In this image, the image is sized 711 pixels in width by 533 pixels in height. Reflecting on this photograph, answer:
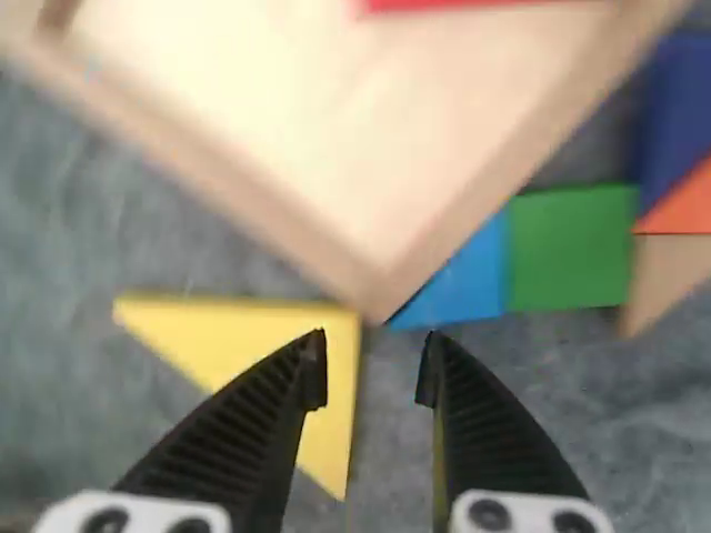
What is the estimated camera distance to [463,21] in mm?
128

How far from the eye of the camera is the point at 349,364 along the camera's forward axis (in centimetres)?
14.7

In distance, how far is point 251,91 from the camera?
0.429ft

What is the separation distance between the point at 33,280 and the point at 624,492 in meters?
0.205

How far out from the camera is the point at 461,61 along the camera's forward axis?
130 mm

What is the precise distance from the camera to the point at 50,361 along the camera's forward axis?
152mm

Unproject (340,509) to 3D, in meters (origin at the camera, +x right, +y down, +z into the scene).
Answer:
(-0.009, 0.084, 0.175)

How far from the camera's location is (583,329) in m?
0.158

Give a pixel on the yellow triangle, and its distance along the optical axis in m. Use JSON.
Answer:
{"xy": [254, 340], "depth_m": 0.146}

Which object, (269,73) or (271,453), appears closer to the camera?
(271,453)

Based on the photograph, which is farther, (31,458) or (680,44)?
(31,458)

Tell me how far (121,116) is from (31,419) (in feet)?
0.332

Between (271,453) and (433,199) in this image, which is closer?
(271,453)

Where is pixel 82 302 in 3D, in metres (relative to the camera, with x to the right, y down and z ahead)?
(-0.083, 0.010, 0.147)

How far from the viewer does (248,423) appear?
0.304 ft

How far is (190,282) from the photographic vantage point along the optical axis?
5.80 inches

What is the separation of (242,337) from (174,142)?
0.186ft

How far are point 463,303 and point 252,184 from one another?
68mm

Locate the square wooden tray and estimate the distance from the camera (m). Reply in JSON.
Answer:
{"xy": [333, 132], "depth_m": 0.134}
